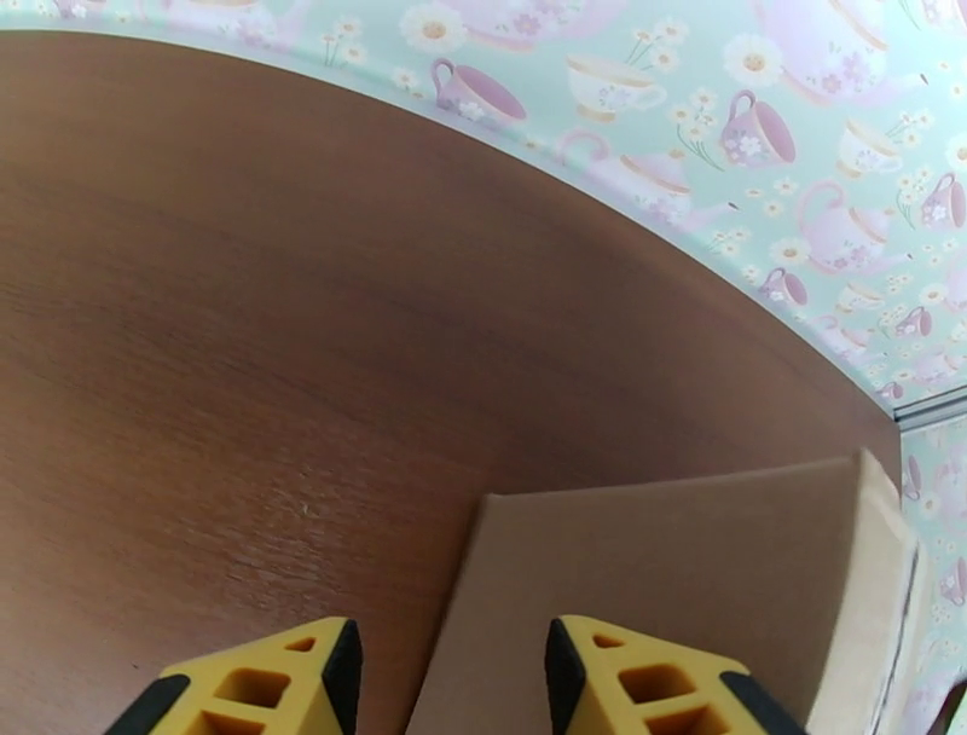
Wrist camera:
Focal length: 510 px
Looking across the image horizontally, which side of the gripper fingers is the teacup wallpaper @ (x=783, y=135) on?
right
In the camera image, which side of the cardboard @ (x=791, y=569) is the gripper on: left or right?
left
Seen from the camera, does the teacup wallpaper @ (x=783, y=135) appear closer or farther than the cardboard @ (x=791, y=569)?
farther
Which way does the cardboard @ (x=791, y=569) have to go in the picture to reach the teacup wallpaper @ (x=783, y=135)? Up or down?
up
